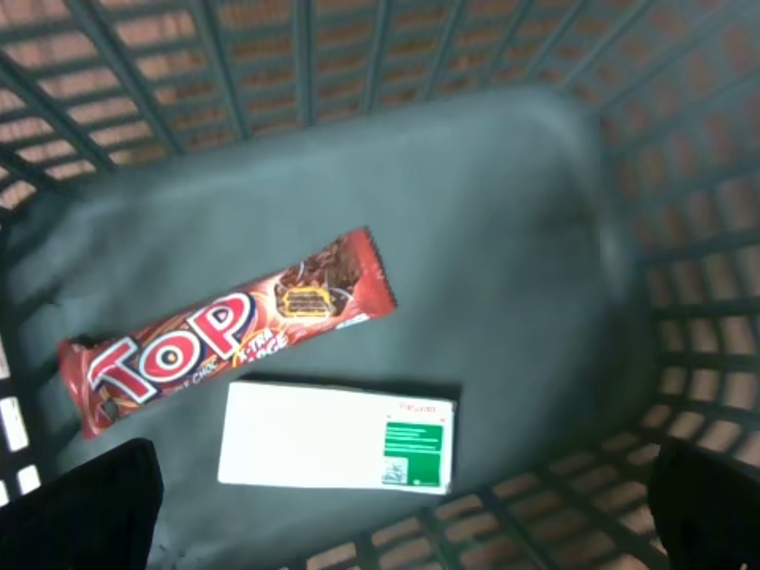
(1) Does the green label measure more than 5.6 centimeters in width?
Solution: no
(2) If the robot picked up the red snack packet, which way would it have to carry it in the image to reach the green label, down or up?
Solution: down
